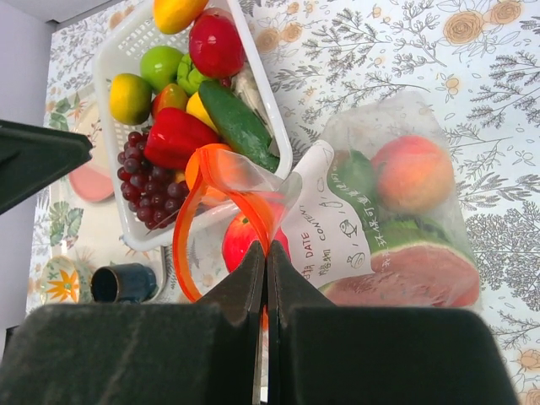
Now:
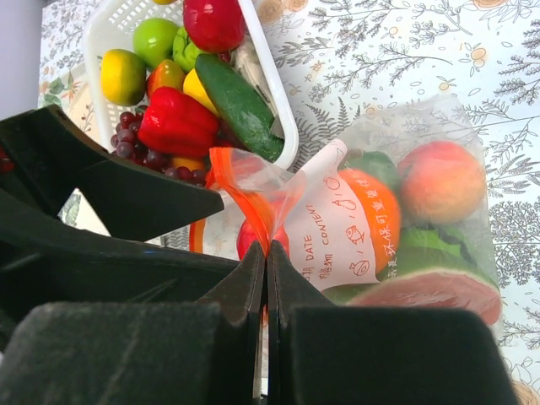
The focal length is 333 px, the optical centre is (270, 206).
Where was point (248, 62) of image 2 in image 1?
[247, 88]
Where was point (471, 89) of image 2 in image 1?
[446, 114]
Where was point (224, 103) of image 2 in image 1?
[225, 123]
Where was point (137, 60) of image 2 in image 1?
[144, 83]
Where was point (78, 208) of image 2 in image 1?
[80, 222]
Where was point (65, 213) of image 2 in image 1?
[67, 226]
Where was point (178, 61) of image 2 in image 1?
[182, 84]
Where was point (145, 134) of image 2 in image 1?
[150, 150]
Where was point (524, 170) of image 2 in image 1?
[494, 185]
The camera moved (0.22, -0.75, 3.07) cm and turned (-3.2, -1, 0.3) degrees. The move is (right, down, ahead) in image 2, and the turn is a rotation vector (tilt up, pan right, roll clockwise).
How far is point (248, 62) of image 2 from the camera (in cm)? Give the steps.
Match in image 1: (247, 88)
Lens distortion: small
With the camera's turn undone = (247, 88) rotated by (3.2, 1, -0.3) degrees = (252, 67)
Shift in y = 67 - 62 = 5 px, too small to triangulate
Depth ≈ 38.1 cm
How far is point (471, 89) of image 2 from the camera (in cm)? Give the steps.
Match in image 1: (446, 114)
Lens distortion: small
With the camera's turn undone = (446, 114) rotated by (3.2, 1, -0.3) degrees = (456, 92)
Shift in x = 456 - 471 = -15 px
Pixels from centre = 456 - 270 = 186 px
Depth = (focal length · move right - pixels from centre · move ahead) / shift = (333 · 0.22 - 186 · 3.07) / (-15) = (73.26 - 571.02) / (-15) = -497.76 / (-15) = 33.2 cm
